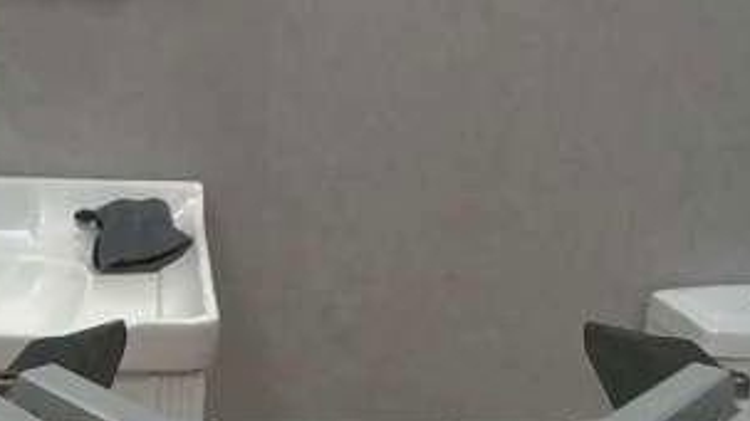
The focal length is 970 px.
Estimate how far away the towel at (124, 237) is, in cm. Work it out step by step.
Actual size ≈ 10.5 cm
Edges: (91, 248), (174, 223)
Size in the image = sqrt((174 - 91)^2 + (248 - 223)^2) = 87 px
Distance = focal length * actual size / size in the image = 970 * 10.5 / 87 = 117.1 cm
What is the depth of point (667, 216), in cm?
147.1
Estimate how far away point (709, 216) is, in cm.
148.1
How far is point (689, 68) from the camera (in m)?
1.441
